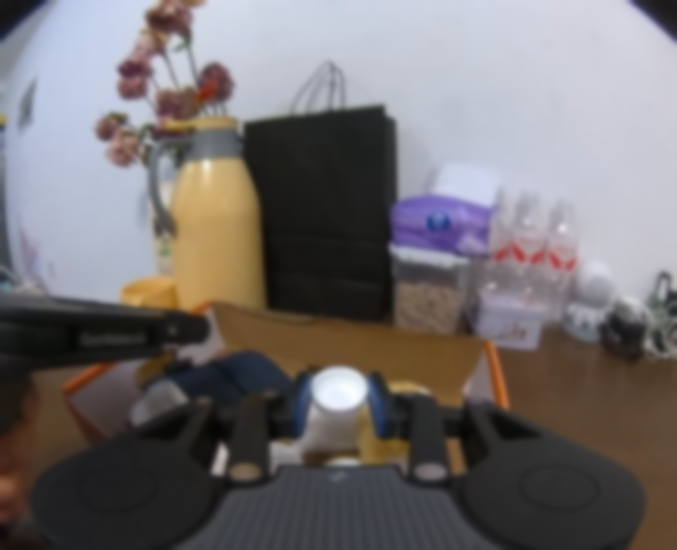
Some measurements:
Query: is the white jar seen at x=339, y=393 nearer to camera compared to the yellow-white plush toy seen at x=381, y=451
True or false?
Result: True.
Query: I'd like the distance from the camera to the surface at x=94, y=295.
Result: 958mm.
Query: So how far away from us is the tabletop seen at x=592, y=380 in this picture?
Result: 312mm.
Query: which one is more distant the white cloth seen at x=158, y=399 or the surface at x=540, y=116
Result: The surface at x=540, y=116.
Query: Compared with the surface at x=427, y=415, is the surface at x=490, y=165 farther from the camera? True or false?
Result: True.
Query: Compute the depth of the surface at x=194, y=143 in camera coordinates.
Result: 348mm.
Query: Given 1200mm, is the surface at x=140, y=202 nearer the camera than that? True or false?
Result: True.
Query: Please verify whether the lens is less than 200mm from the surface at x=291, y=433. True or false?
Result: True.
